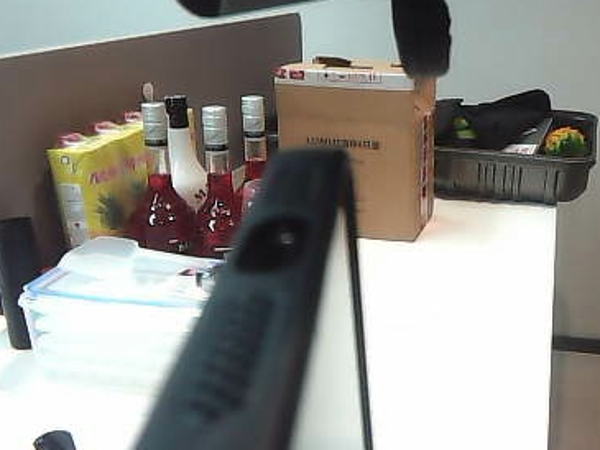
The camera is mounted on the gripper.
Seen from the camera, the surface at (523,215) lies at a depth of 1.41 m.
Comparing how far the surface at (554,151) and the surface at (140,158) are from the camera, the farther is the surface at (554,151).
Comparing the surface at (180,224) with the surface at (81,15), the nearer to the camera is the surface at (180,224).
For the surface at (587,306) versus the surface at (420,312), closer to the camera is the surface at (420,312).
